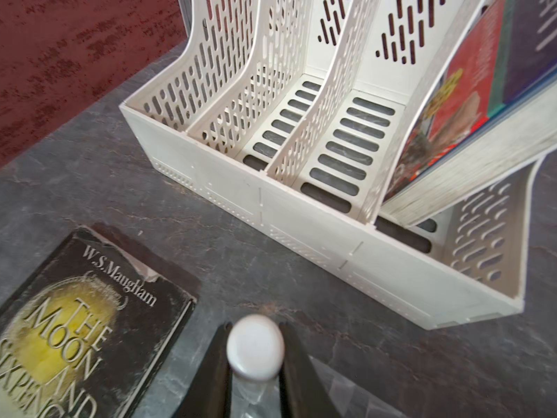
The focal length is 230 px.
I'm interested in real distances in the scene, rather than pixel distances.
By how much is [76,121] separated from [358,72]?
0.420 m

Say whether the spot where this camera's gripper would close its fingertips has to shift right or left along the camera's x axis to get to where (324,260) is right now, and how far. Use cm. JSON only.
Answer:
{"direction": "right", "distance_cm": 5.0}

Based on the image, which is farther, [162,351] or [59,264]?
[59,264]

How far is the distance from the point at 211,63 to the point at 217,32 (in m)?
0.037

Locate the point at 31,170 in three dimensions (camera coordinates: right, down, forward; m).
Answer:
(-0.327, -0.047, 0.274)

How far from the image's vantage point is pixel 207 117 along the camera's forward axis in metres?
0.209

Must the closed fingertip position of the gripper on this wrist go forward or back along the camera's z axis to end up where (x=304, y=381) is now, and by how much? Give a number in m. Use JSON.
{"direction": "back", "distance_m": 0.029}

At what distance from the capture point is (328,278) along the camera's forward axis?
229 mm

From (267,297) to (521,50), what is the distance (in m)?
0.228

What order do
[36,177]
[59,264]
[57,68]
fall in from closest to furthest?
[59,264], [36,177], [57,68]

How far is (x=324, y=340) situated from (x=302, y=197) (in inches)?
4.69

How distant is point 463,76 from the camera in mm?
207

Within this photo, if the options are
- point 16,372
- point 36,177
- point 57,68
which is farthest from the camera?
point 57,68

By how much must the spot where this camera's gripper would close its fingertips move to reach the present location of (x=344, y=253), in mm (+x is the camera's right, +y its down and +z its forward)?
(60, -17, 94)

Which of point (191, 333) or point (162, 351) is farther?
point (191, 333)

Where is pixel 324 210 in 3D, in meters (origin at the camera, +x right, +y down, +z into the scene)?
(0.030, 0.001, 0.160)

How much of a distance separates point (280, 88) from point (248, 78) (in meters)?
0.093

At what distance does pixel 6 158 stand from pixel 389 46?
57.3 cm

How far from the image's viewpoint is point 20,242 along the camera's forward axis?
0.745ft

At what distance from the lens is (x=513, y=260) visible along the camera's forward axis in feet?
0.510

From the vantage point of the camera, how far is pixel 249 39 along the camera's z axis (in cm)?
34.1

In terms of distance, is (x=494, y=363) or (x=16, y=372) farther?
(x=494, y=363)

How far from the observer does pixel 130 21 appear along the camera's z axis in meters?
0.388

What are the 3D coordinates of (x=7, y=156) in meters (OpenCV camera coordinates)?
(-0.425, -0.077, 0.320)

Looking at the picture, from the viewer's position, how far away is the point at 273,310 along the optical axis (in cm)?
21.3

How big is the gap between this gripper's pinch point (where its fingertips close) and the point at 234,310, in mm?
124

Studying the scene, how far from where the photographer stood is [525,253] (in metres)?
0.152
